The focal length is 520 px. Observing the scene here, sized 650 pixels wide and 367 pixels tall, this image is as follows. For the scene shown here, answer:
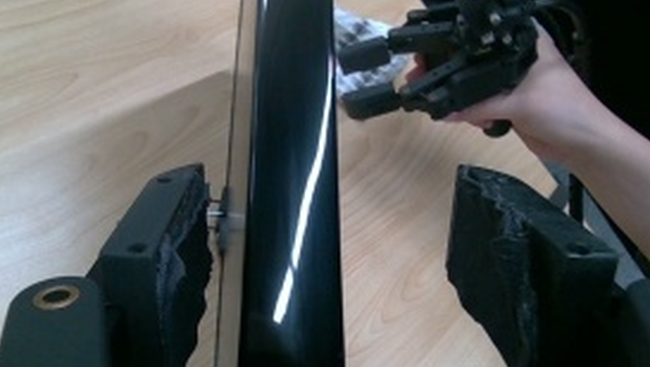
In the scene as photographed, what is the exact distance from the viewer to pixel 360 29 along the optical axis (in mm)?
473

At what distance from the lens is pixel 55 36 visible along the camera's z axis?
368mm

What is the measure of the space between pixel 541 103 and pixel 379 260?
0.173 metres

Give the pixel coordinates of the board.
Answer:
[286, 208]

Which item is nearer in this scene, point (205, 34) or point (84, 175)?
point (84, 175)

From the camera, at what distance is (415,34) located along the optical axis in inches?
15.87

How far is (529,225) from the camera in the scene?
0.082 metres

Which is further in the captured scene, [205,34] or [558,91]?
[205,34]

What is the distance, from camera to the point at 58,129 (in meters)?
0.343

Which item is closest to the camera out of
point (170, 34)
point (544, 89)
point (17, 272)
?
point (17, 272)

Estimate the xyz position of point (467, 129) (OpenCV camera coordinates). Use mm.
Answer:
(149, -56, 562)

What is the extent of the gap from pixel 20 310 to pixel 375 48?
1.255 ft

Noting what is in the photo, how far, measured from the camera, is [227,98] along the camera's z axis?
424 mm

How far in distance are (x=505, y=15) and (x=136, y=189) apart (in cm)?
26.8

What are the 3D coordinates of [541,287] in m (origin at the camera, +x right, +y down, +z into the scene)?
(0.031, 0.015, 0.078)

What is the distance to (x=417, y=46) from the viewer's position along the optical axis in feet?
1.335

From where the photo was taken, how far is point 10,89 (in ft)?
1.104

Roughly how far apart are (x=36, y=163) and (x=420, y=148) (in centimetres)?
34.1
